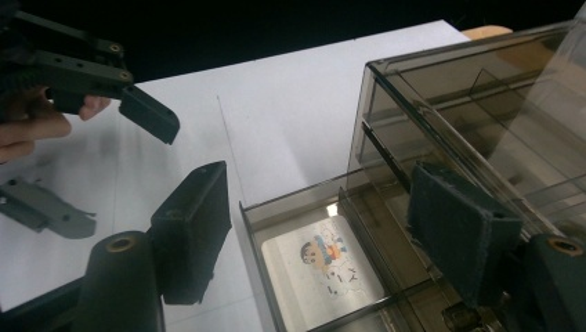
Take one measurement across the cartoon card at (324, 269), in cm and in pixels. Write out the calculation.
Real size: about 5.7 cm
Endpoints: (274, 290), (364, 254)
Size in pixels = sqrt((364 - 274)^2 + (290 - 254)^2) = 97 px
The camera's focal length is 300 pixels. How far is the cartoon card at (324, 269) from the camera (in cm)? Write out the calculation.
Distance from the camera = focal length * real size / size in pixels = 300 * 5.7 / 97 = 17.6 cm
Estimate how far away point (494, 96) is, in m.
0.174
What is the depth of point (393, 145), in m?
0.141
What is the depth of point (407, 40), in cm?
34.3
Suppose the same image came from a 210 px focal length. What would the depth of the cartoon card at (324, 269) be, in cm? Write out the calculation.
Distance from the camera = focal length * real size / size in pixels = 210 * 5.7 / 97 = 12.3 cm
